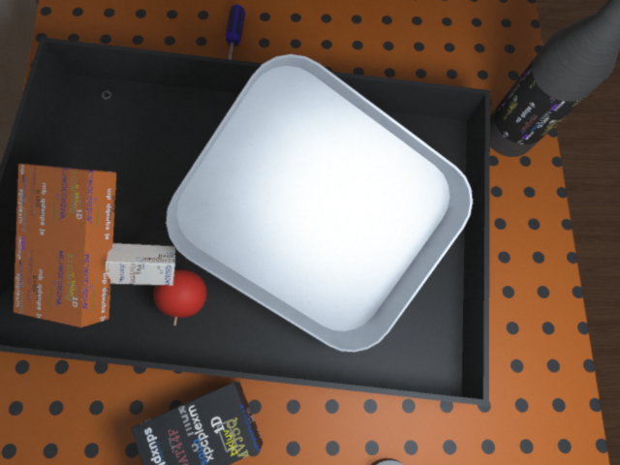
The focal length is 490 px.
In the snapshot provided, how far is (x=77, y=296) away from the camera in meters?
0.512

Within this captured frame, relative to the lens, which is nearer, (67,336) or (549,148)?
(67,336)

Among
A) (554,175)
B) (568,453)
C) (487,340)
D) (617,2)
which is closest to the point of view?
(617,2)

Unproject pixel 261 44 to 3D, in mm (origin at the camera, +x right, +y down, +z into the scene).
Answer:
(-75, -287, 747)

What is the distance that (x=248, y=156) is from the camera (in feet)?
1.874

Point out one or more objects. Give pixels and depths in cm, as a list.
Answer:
- box (140, 264): 53.9 cm
- screwdriver (234, 27): 72.7 cm
- bin (319, 204): 59.1 cm

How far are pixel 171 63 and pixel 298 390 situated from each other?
46.2 cm

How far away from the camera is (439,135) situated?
712 millimetres

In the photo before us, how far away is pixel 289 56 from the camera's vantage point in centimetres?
50.1

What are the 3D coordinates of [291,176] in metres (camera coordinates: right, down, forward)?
(-0.022, -0.066, 0.581)

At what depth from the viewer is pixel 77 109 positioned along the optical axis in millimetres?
699

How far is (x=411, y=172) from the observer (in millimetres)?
598

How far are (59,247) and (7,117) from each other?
0.489 m

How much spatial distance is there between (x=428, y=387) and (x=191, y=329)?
306 mm

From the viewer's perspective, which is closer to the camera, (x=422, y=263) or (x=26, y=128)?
(x=422, y=263)

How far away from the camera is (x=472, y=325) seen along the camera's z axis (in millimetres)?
602

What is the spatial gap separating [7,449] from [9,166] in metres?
0.338

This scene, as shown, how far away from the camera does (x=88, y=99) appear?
705mm
